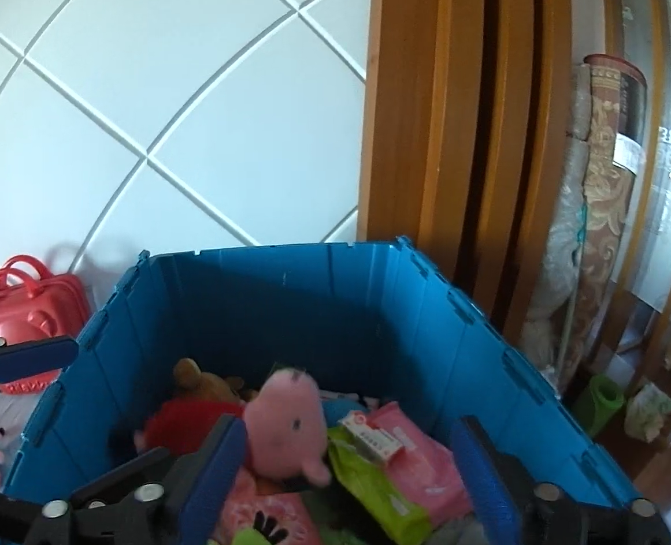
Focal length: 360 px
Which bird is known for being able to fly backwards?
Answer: The hummingbird
Report the depth value at the rolled carpet located at x=596, y=174. (in cm) Answer in a sentence.
Answer: The distance between the camera and the rolled carpet located at x=596, y=174 comes out to 76.6 cm.
whats closer to the camera point x=604, y=358 or point x=270, y=127
Answer in a sentence.
Answer: Measured from the camera, the closer of point x=604, y=358 and point x=270, y=127 is point x=270, y=127.
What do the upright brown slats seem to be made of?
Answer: They seem to be made of wood.
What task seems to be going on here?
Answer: The gripper seems to be reaching in to pick up or put down a toy or another item.
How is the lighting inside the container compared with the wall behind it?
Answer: The inside of the container is shadowed and darker, while the wall is brightly lit.
